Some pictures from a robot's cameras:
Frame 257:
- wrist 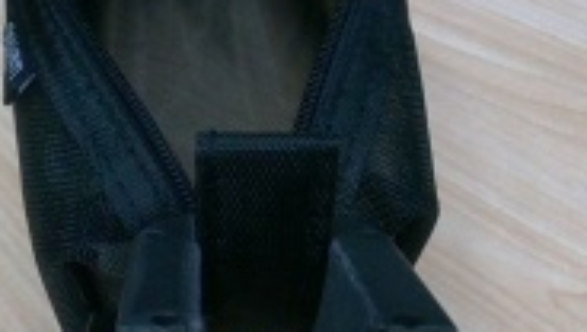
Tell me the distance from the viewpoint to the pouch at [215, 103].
Roughly 22.1 centimeters
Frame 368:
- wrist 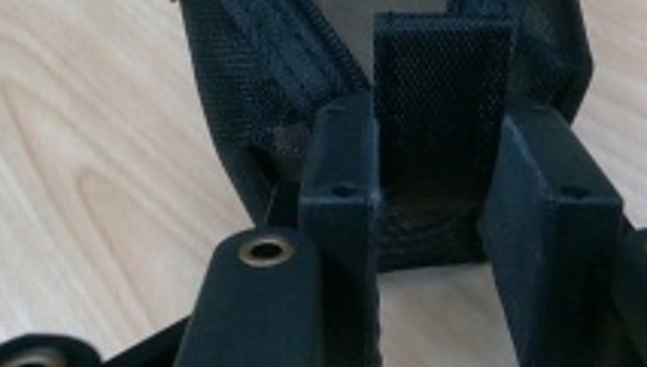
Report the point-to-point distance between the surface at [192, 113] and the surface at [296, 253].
Roughly 12.9 centimeters
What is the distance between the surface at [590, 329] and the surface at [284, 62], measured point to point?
Roughly 5.4 centimeters
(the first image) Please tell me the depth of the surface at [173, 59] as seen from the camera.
Roughly 23.6 centimeters
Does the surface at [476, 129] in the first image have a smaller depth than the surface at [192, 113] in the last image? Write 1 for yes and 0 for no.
0
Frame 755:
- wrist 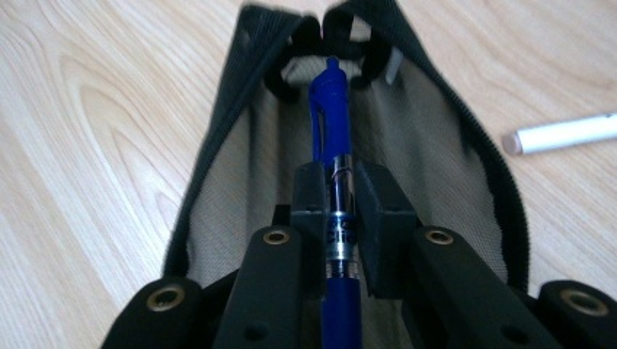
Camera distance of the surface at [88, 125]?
Roughly 18.4 centimeters
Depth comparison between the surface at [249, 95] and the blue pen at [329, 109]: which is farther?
The blue pen at [329, 109]
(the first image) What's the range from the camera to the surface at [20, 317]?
Roughly 16.3 centimeters
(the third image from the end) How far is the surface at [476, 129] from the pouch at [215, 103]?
Roughly 8.2 centimeters
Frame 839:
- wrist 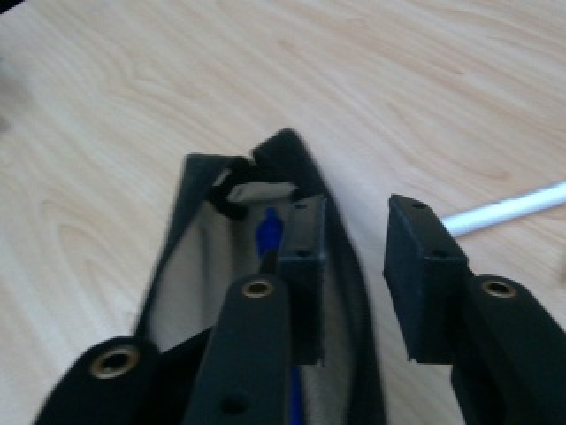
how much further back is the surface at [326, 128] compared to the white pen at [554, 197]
Roughly 6.5 centimeters
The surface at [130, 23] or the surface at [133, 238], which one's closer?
The surface at [133, 238]
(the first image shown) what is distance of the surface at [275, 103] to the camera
Roughly 22.2 centimeters
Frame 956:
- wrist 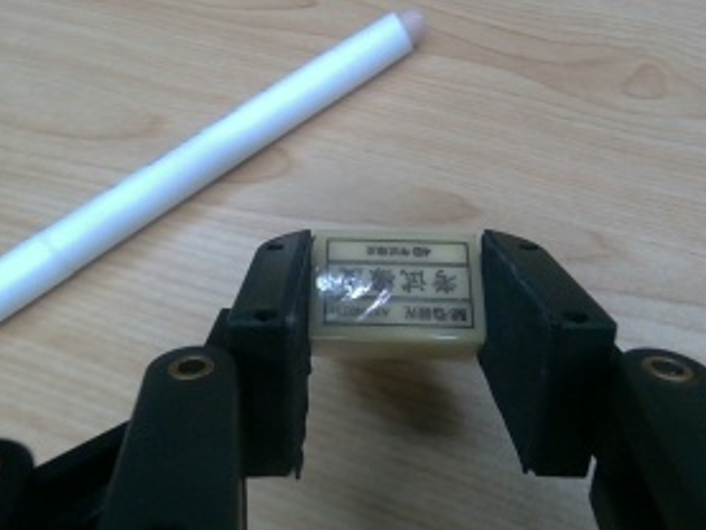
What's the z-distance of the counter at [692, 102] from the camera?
Roughly 15.7 centimeters
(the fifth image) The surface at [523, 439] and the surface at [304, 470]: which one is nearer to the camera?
The surface at [523, 439]
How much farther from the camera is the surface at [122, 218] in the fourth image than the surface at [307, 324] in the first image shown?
17.6 centimeters
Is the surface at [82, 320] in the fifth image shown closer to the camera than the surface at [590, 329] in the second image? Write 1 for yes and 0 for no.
0
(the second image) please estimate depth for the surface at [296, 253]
Roughly 7.2 centimeters
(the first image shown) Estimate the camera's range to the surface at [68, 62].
Roughly 10.3 centimeters
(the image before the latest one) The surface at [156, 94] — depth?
Roughly 32.5 centimeters
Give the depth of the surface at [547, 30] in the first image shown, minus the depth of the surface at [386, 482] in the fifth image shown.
15.9 centimeters
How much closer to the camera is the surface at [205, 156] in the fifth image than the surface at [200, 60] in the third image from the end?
5.1 centimeters
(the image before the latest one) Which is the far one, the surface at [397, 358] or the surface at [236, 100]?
The surface at [236, 100]
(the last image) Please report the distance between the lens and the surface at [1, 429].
Roughly 12.1 centimeters
